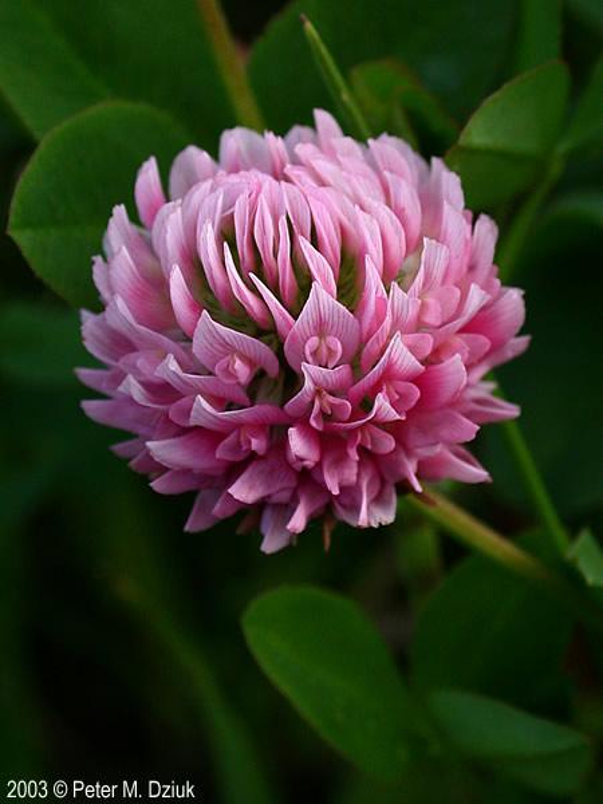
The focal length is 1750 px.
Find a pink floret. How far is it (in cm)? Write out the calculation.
Pixel: (300, 328)
Edge pixels: (79, 373), (521, 296)
Size in pixels = sqrt((521 - 79)**2 + (373 - 296)**2) = 449 px
Real size ~ 2.4 cm
Distance = focal length * real size / size in pixels = 1750 * 2.4 / 449 = 9.4 cm
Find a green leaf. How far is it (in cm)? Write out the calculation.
Pixel: (85, 188)
Edge pixels: (34, 268), (138, 105)
Size in pixels = sqrt((138 - 34)**2 + (268 - 105)**2) = 193 px
Real size ~ 1.1 cm
Distance = focal length * real size / size in pixels = 1750 * 1.1 / 193 = 10.0 cm
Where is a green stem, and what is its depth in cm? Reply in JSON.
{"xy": [536, 487], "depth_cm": 10.4}
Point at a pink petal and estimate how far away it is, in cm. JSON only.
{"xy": [322, 327], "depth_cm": 9.0}
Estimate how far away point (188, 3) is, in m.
0.112
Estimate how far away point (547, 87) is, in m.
0.103
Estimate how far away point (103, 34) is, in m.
0.110
